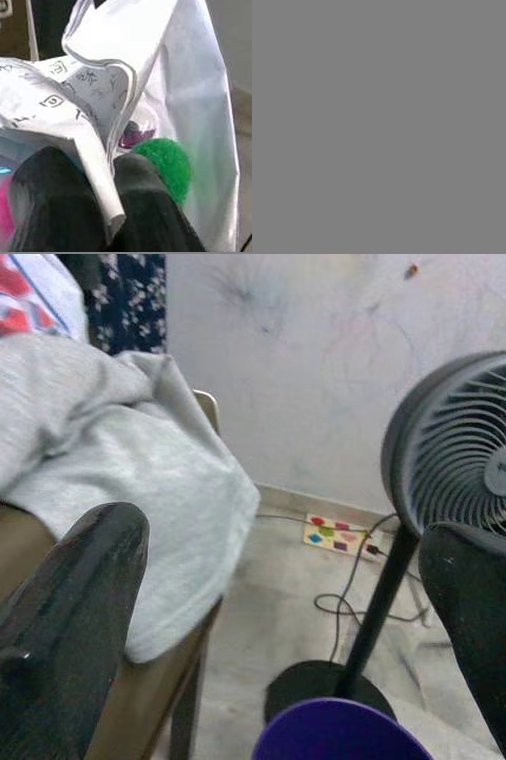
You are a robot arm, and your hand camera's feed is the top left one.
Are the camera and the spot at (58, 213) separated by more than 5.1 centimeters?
Yes.
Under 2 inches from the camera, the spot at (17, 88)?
No.
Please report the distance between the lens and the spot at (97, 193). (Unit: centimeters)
7.4 centimeters.
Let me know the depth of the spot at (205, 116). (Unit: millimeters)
134 millimeters.
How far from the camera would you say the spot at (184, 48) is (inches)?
5.3 inches.
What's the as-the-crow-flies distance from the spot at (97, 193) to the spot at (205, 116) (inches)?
2.6 inches.
